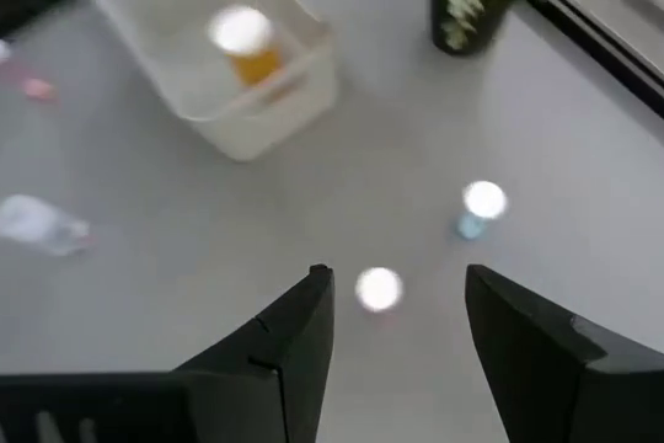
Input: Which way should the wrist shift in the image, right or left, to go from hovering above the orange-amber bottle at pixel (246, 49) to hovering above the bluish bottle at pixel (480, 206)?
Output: right
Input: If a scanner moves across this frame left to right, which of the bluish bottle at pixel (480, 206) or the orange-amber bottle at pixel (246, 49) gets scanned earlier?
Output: the orange-amber bottle
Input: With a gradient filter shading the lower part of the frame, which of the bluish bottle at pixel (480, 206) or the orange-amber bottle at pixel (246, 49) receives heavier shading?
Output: the bluish bottle
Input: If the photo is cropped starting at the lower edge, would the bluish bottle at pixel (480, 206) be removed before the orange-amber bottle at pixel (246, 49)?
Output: yes
